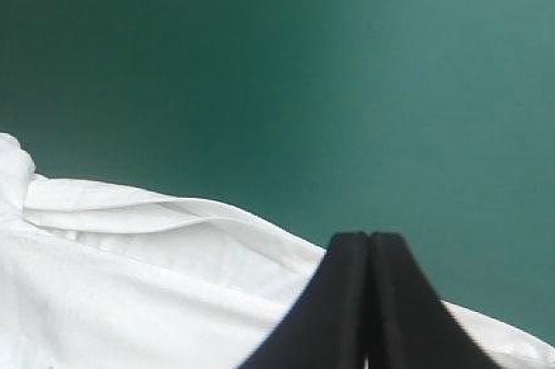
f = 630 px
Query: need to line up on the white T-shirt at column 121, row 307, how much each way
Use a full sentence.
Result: Centering the claw on the white T-shirt at column 121, row 307 means moving it 17.1 cm to the left and 21.3 cm down.
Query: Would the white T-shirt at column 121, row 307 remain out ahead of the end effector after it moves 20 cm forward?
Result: yes
